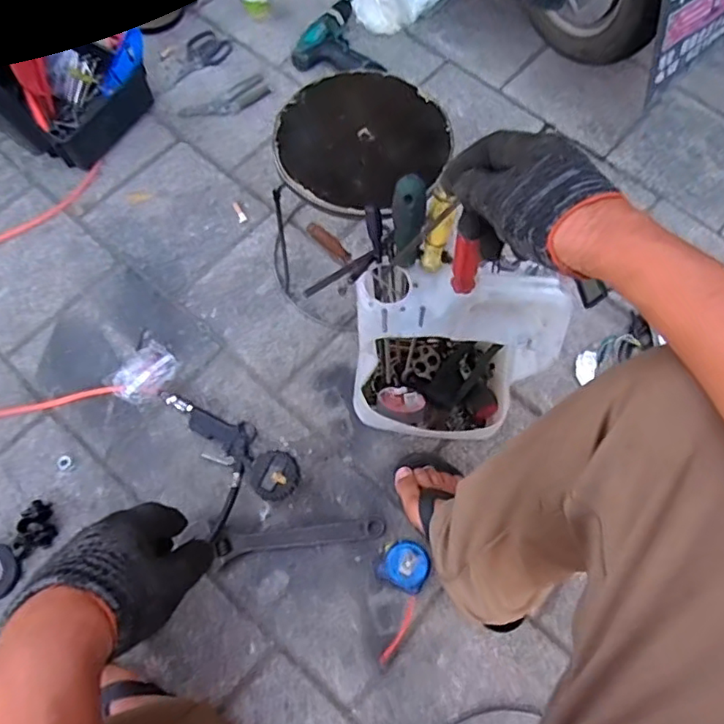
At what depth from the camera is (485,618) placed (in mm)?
731

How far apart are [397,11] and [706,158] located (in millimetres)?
663

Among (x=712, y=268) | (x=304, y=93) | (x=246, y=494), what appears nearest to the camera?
(x=712, y=268)

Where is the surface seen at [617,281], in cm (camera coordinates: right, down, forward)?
(17.0, -5.3, 38.3)

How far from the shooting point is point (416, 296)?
631mm

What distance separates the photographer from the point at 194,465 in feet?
2.850

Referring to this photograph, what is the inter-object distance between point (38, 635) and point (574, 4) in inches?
47.84

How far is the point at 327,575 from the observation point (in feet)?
2.689

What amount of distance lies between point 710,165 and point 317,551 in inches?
39.12

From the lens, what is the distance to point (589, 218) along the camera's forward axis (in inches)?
14.83

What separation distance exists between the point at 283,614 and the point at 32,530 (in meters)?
0.374

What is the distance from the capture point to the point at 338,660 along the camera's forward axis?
779mm

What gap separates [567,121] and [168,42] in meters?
0.821

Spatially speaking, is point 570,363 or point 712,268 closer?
point 712,268

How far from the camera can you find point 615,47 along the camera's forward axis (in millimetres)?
1036

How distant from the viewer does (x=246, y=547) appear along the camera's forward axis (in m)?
0.826

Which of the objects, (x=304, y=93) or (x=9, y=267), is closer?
(x=304, y=93)

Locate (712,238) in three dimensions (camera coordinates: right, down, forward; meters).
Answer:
(0.629, -0.221, 1.033)

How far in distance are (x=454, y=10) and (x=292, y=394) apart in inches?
34.46

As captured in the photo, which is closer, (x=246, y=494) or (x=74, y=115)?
(x=246, y=494)

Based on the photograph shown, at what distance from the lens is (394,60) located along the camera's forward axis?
3.805 feet

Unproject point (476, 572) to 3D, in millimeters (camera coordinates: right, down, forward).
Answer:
(139, 257, 700)

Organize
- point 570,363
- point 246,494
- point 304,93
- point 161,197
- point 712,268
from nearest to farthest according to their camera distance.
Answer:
point 712,268
point 304,93
point 246,494
point 570,363
point 161,197
